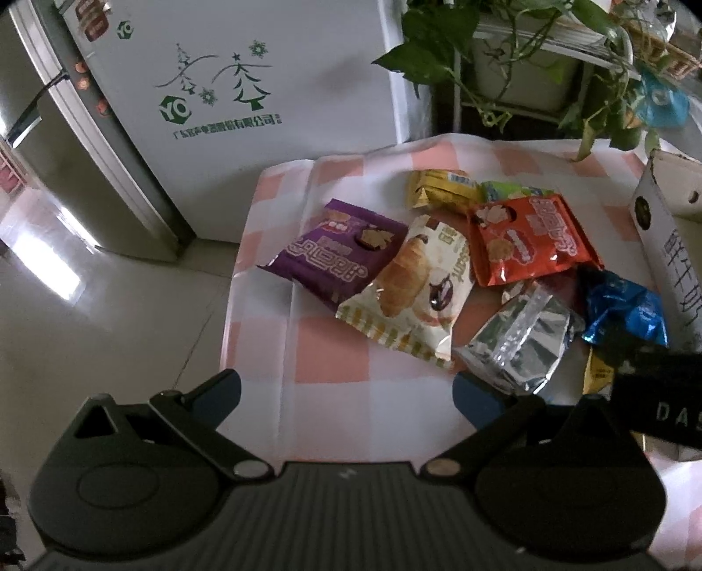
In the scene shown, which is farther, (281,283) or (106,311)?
(106,311)

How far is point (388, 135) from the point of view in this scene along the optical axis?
363 mm

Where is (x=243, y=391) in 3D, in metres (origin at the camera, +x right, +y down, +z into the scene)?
(-0.081, 0.074, 0.240)

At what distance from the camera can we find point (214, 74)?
0.330 metres

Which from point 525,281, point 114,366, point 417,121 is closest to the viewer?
point 525,281

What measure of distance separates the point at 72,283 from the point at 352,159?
45.83 inches

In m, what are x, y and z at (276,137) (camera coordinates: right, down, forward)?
(-0.098, -0.221, 0.410)

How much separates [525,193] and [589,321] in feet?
0.521

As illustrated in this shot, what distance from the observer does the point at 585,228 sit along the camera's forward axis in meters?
0.265

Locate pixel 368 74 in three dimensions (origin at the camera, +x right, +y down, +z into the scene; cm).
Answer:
(2.3, -24.2, 29.6)

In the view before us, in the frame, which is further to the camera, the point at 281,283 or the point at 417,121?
the point at 417,121

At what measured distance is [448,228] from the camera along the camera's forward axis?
0.244 metres

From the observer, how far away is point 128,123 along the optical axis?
444 mm

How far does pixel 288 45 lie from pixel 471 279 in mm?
314

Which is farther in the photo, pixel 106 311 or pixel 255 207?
pixel 106 311

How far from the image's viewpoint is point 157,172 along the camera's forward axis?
0.555 metres

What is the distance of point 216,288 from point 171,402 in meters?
0.646

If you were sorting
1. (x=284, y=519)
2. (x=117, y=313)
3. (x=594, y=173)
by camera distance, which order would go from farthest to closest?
(x=117, y=313) → (x=594, y=173) → (x=284, y=519)

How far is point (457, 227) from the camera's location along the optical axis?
0.279m

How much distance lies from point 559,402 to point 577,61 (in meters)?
0.564

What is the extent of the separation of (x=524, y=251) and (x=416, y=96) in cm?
33.1

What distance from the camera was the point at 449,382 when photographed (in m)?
0.215

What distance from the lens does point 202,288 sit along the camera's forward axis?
0.693 m
